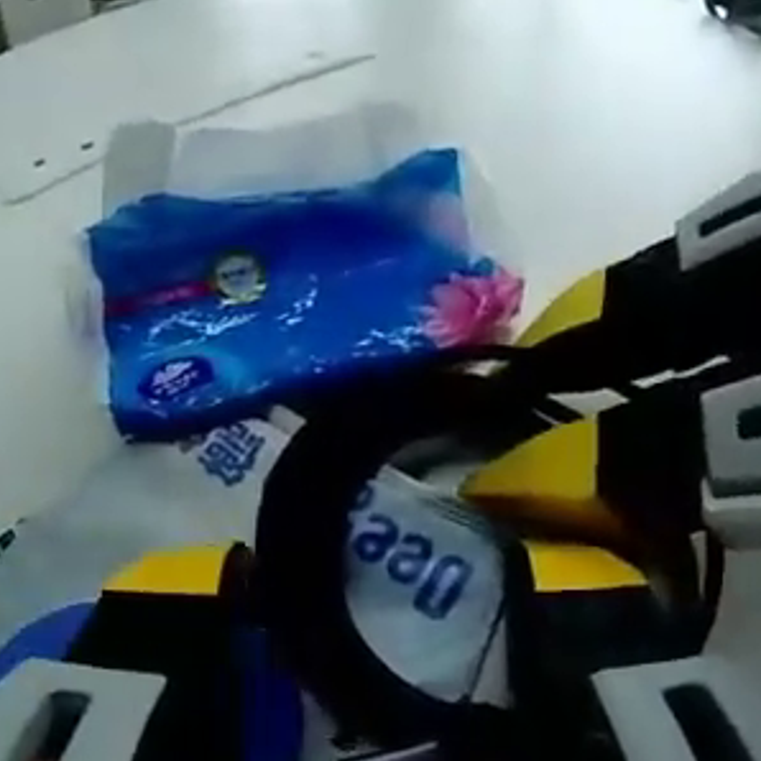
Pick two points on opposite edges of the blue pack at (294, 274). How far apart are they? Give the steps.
True span ≈ 12.1 cm
Endpoints: (106, 334), (464, 221)
Apparent span = √((464 - 106)² + (334 - 221)²) = 375 px
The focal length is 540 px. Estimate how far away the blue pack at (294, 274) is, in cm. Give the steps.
Distance from the camera = focal length × true span / apparent span = 540 × 12.1 / 375 = 17.4 cm
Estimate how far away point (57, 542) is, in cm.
11.8
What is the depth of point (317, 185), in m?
0.181
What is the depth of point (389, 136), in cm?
18.7
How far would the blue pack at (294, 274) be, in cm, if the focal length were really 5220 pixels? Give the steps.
Distance from the camera = focal length × true span / apparent span = 5220 × 12.1 / 375 = 168.4 cm
